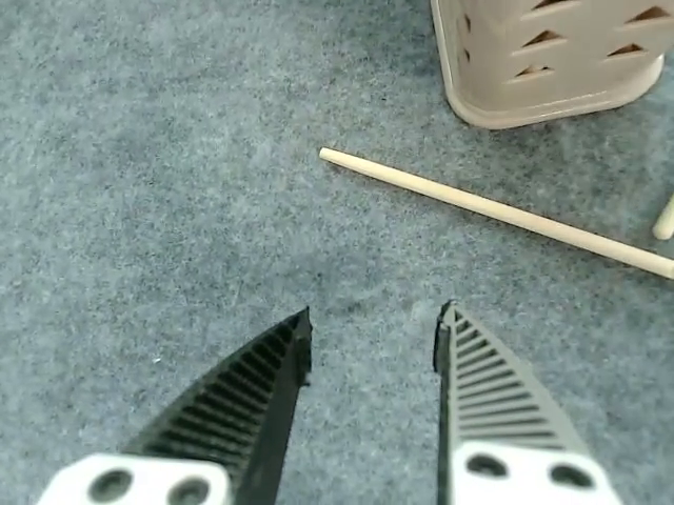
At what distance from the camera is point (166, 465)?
7.6cm

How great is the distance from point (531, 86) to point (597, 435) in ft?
0.365

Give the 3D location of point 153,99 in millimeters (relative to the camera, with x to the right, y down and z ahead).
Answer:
(-80, -67, 208)

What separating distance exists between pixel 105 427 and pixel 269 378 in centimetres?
11.6

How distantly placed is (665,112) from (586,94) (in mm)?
27

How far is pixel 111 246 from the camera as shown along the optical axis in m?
0.200

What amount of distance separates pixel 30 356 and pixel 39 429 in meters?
0.030

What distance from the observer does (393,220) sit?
0.572 ft

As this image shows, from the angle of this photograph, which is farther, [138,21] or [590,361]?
[138,21]

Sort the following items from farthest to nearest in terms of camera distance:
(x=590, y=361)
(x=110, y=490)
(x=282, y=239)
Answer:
(x=282, y=239)
(x=590, y=361)
(x=110, y=490)

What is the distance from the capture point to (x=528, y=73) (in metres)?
0.146

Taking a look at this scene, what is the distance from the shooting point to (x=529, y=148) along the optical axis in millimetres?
168

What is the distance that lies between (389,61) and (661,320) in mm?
131

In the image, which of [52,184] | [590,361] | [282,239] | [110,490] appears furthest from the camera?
[52,184]

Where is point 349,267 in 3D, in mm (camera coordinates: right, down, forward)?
(5, 6, 175)

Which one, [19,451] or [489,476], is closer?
[489,476]

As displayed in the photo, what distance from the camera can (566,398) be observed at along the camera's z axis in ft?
0.497

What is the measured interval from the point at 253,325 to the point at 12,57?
0.610 feet

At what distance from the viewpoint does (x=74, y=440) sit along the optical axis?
0.187 m

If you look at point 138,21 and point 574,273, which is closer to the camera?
point 574,273

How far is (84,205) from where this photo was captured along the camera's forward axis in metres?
0.206

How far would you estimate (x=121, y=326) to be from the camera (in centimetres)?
19.2

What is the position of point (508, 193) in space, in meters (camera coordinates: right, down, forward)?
(0.060, -0.021, 0.167)
